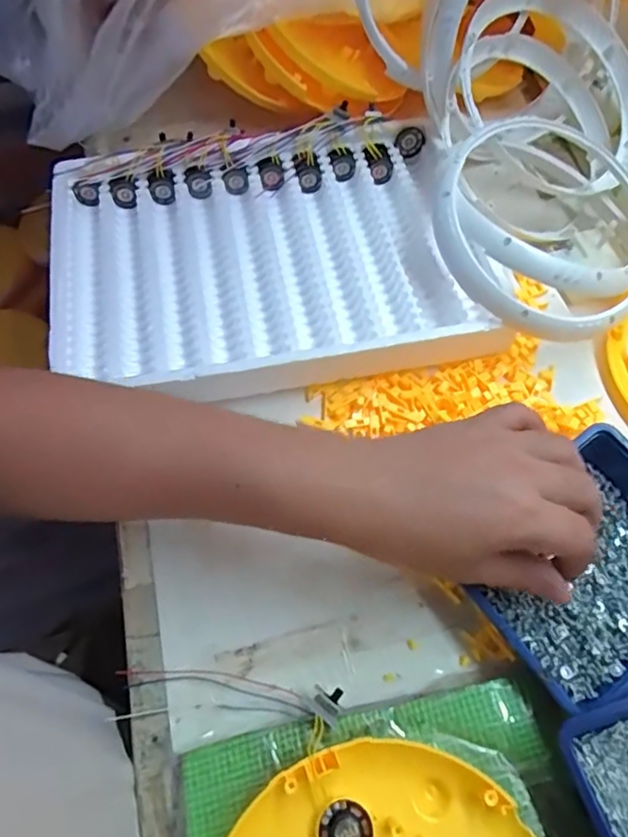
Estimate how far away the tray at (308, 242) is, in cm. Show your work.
Edge pixels: (55, 372), (481, 307)
True size: about 35.5 cm
Size in pixels = sqrt((481 - 55)^2 + (372 - 307)^2) = 431 px
Focal length: about 580 px
Distance = focal length * true size / size in pixels = 580 * 35.5 / 431 = 47.8 cm
